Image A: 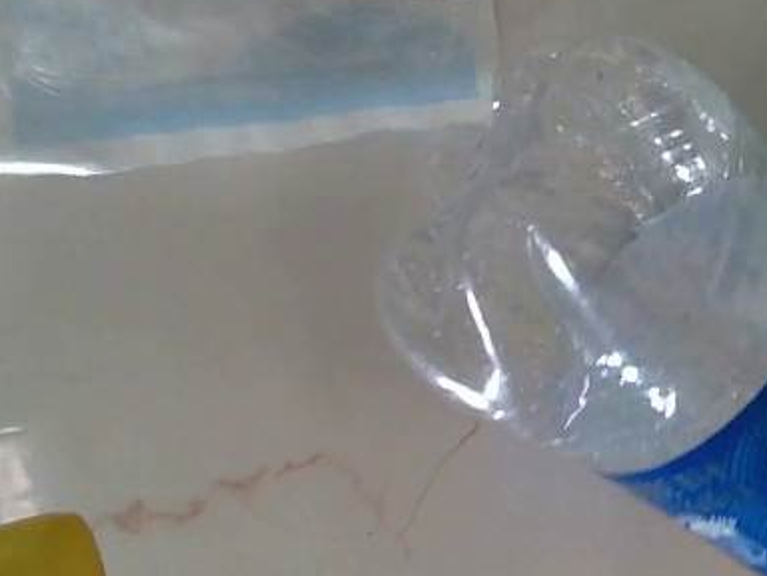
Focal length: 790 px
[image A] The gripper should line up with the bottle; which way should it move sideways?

Right.

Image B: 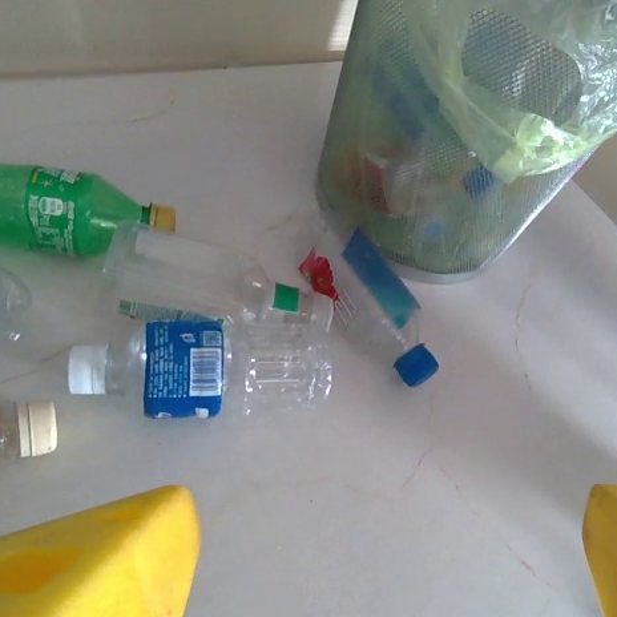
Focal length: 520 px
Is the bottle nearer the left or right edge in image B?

Left.

